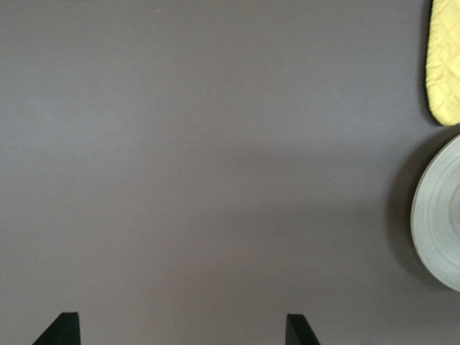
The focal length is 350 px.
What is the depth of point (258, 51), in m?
0.55
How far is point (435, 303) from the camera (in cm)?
64.8
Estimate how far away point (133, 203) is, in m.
0.57
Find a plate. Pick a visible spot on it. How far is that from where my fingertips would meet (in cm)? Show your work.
Where the fingertips would meet: pixel (182, 334), depth: about 16.4 cm
Plate: pixel (453, 247), depth: about 61.1 cm
Ahead = object depth - fingertip depth = 61.1 - 16.4 = 44.7 cm
Right of the fingertips: about 44.9 cm
Down from the fingertips: about 1.8 cm
Distance = sqrt(ahead^2 + right^2 + down^2) = sqrt(44.7^2 + 44.9^2 + 1.8^2) = 63.4 cm
